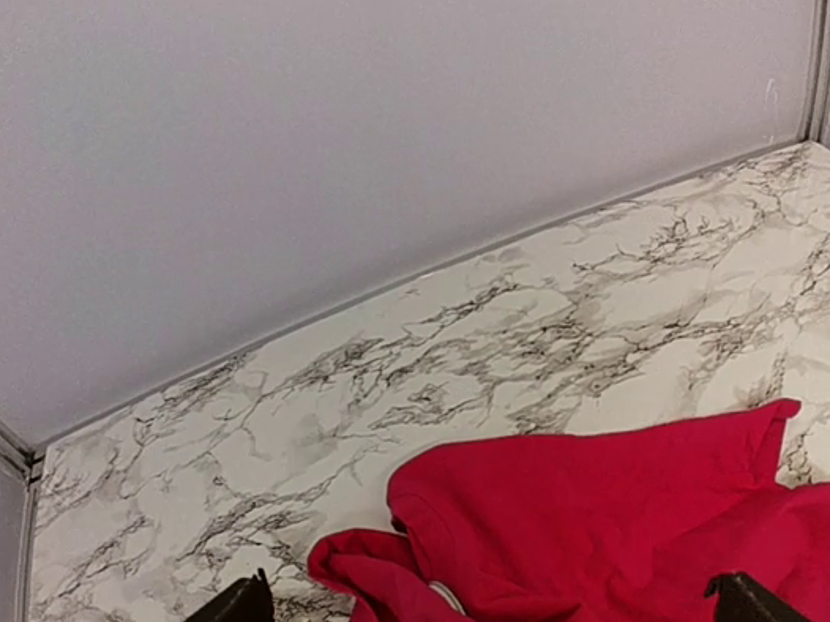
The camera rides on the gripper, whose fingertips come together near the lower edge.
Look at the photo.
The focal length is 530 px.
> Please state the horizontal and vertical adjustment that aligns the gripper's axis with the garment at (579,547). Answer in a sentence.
To line the gripper up with the garment at (579,547) in its own frame, it should move 6cm to the right and 18cm down.
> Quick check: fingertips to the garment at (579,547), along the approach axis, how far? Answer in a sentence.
The fingertips would draw level with the garment at (579,547) after a forward move of 18cm.
